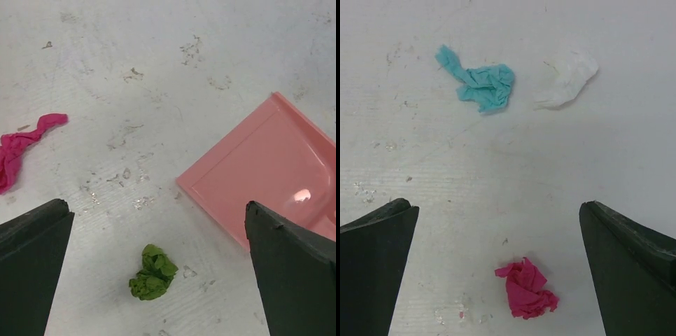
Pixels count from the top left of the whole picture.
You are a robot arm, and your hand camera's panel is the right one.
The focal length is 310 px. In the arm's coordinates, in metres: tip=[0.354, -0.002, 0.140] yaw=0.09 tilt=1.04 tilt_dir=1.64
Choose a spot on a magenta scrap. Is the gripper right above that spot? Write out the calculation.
Magenta scrap: at (526, 288)
Spot straight below the gripper: (493, 210)
Gap right in the image ≈ 0.028 m
Gap up in the image ≈ -0.066 m
Image right, in the arm's axes = (cos(yaw), sin(yaw)) = (cos(0.09), sin(0.09)) = (0.996, 0.090)
Image up, in the arm's axes = (-sin(yaw), cos(yaw)) = (-0.090, 0.996)
Move = gap right * image right + gap up * image up = 0.028 * (0.996, 0.090) + (-0.066) * (-0.090, 0.996) = (0.034, -0.063) m
Goal = tip + move = (0.354, -0.002) + (0.034, -0.063) = (0.388, -0.065) m
Length of the move = sqrt(0.034^2 + (-0.063)^2) = 0.072 m
Lined up (within 0.02 m)? 0.072 >= 0.02, so no
